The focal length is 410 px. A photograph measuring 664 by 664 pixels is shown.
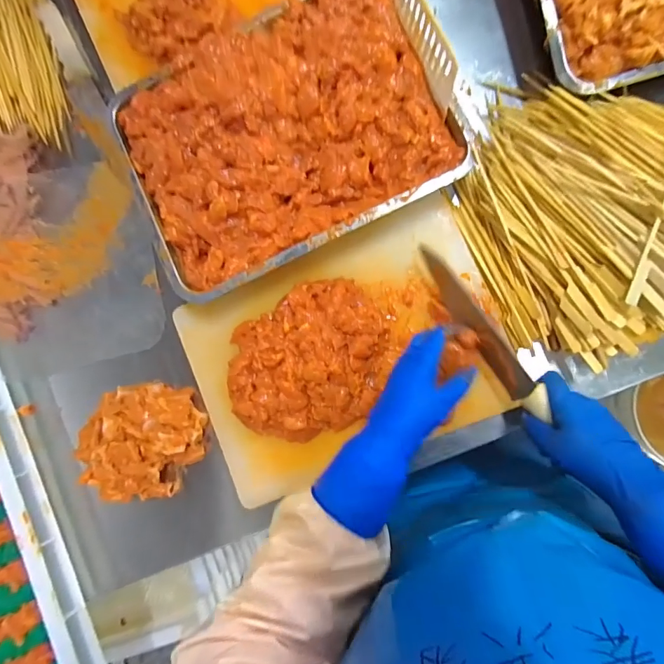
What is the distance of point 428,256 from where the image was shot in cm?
45.2

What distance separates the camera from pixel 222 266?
498 millimetres

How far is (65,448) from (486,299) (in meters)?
0.63

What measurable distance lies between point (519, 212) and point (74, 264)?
59.5 centimetres

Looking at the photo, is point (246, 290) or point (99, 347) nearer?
point (246, 290)

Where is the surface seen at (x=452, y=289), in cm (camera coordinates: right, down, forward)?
(13.4, -4.8, 44.1)

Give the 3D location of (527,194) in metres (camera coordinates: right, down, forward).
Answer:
(0.217, -0.153, 0.435)

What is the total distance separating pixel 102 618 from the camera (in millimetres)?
778

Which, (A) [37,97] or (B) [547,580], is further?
(A) [37,97]

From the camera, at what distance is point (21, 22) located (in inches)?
23.23

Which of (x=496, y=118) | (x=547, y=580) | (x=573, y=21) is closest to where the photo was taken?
(x=547, y=580)

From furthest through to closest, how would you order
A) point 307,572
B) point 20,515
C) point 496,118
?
point 20,515 > point 496,118 > point 307,572

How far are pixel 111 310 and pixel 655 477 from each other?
663 millimetres

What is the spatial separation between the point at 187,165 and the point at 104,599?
77.8 centimetres

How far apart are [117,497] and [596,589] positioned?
535 mm

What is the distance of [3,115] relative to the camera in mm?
595

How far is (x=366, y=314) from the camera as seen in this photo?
0.48 m

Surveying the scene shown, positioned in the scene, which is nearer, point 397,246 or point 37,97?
point 397,246

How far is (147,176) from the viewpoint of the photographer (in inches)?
20.24

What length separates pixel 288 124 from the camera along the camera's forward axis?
1.632ft

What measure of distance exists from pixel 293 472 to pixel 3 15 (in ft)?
2.46

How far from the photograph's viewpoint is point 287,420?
49.8 centimetres

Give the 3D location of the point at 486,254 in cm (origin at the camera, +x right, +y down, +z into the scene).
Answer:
(18.6, -9.4, 47.7)
